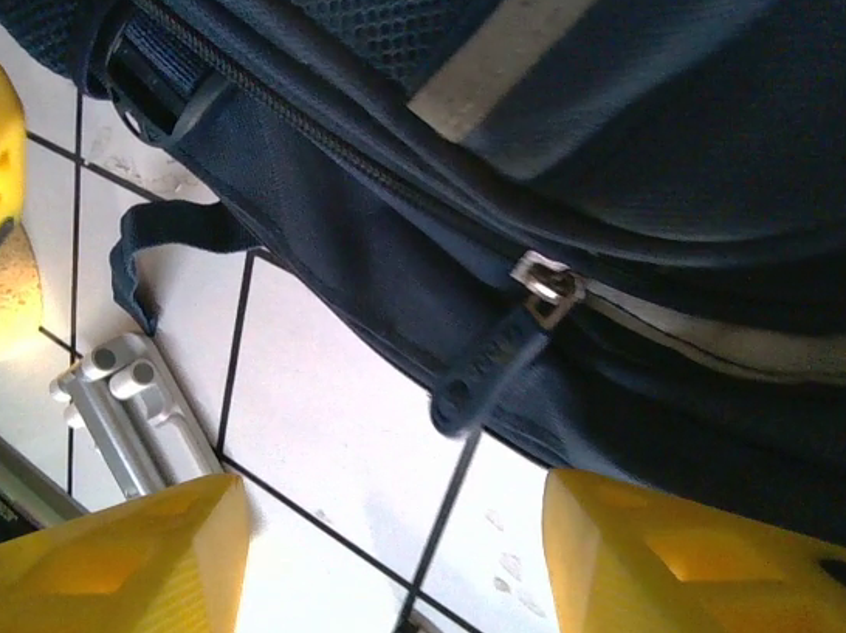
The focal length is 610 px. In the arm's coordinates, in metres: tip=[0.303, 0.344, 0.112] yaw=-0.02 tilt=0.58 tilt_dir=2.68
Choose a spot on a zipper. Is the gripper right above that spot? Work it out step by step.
Zipper: at (470, 387)
Spot straight below the gripper: (475, 418)
Gap right in the picture ≈ -0.001 m
Gap up in the picture ≈ 0.006 m
Picture right, in the arm's axes = (cos(yaw), sin(yaw)) = (cos(-0.02), sin(-0.02)) = (1.000, -0.020)
Picture up, in the arm's axes = (-sin(yaw), cos(yaw)) = (0.020, 1.000)
Move = gap right × picture right + gap up × picture up = -0.001 × (1.000, -0.020) + 0.006 × (0.020, 1.000) = (-0.001, 0.006) m
Goal = tip + move = (0.303, 0.344) + (-0.001, 0.006) = (0.302, 0.350) m
Length of the move = √((-0.001)² + 0.006²) = 0.006 m
Lined up (within 0.02 m)? 0.006 < 0.02, so yes
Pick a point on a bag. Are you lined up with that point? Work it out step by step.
Bag: at (553, 140)
Spot straight below the gripper: (475, 418)
Gap right in the picture ≈ 0.019 m
Gap up in the picture ≈ 0.054 m
Picture right, in the arm's axes = (cos(yaw), sin(yaw)) = (cos(-0.02), sin(-0.02)) = (1.000, -0.020)
Picture up, in the arm's axes = (-sin(yaw), cos(yaw)) = (0.020, 1.000)
Move = gap right × picture right + gap up × picture up = 0.019 × (1.000, -0.020) + 0.054 × (0.020, 1.000) = (0.020, 0.054) m
Goal = tip + move = (0.303, 0.344) + (0.020, 0.054) = (0.323, 0.398) m
Length of the move = √(0.020² + 0.054²) = 0.058 m
Lined up (within 0.02 m)? 0.058 ≥ 0.02, so no
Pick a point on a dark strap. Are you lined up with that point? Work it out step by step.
Dark strap: at (165, 223)
Spot straight below the gripper: (475, 418)
Gap right in the picture ≈ -0.129 m
Gap up in the picture ≈ 0.027 m
Picture right, in the arm's axes = (cos(yaw), sin(yaw)) = (cos(-0.02), sin(-0.02)) = (1.000, -0.020)
Picture up, in the arm's axes = (-sin(yaw), cos(yaw)) = (0.020, 1.000)
Move = gap right × picture right + gap up × picture up = -0.129 × (1.000, -0.020) + 0.027 × (0.020, 1.000) = (-0.128, 0.030) m
Goal = tip + move = (0.303, 0.344) + (-0.128, 0.030) = (0.175, 0.374) m
Length of the move = √((-0.128)² + 0.030²) = 0.131 m
Lined up (within 0.02 m)? 0.131 ≥ 0.02, so no
